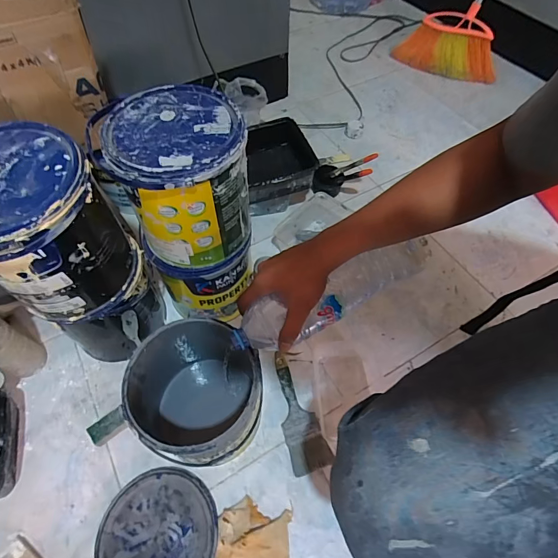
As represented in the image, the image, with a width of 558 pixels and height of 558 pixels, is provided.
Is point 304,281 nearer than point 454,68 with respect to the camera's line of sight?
Yes

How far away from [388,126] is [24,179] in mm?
971

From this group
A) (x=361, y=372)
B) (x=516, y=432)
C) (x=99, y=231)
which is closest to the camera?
(x=516, y=432)

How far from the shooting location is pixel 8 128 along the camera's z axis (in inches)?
17.54

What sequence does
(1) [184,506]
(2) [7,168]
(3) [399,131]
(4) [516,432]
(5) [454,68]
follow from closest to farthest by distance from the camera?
(4) [516,432], (2) [7,168], (1) [184,506], (3) [399,131], (5) [454,68]

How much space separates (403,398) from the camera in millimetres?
365

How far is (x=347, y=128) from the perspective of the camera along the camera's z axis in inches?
41.25

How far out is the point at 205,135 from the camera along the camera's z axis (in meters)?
0.460

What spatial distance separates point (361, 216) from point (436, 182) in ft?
0.311

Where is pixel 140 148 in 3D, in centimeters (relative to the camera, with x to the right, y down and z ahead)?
(-16.8, -15.9, 44.5)

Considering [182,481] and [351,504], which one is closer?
[351,504]

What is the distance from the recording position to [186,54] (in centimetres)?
89.7

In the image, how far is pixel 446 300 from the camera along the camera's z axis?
78.0 centimetres

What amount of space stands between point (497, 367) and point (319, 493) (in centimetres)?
38.3

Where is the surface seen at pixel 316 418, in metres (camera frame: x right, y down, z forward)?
(0.063, 0.235, 0.636)

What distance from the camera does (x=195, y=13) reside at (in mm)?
804

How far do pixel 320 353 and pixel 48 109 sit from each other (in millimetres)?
631

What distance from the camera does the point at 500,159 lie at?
412 millimetres

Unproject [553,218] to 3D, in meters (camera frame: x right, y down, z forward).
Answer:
(0.645, -0.144, 0.884)

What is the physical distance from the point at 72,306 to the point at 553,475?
55.6cm

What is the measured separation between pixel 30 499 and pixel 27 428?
113 mm

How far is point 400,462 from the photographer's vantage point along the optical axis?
32.1cm

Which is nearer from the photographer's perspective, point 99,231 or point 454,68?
point 99,231
